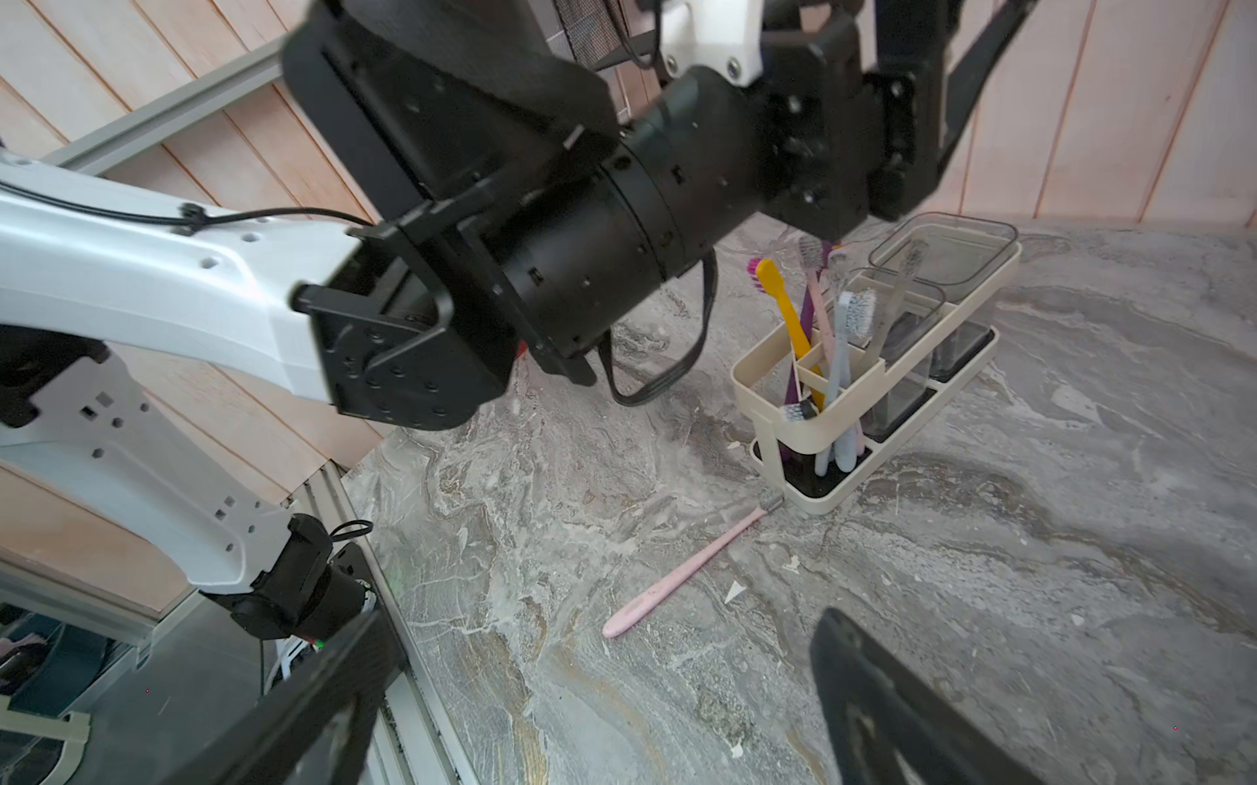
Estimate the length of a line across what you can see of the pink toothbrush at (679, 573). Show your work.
Physical size ≈ 18.6 cm
Edges: (604, 635), (780, 492)
Size in the image = √((780 − 604)² + (635 − 492)²) = 227 px
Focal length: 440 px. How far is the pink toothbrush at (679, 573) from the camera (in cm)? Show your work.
Distance from the camera = focal length × physical size / size in the image = 440 × 18.6 / 227 = 36.1 cm
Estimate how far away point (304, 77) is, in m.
0.119
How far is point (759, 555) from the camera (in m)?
0.362
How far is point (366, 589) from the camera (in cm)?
49.1
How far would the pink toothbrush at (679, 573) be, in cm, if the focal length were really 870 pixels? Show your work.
Distance from the camera = focal length × physical size / size in the image = 870 × 18.6 / 227 = 71.3 cm
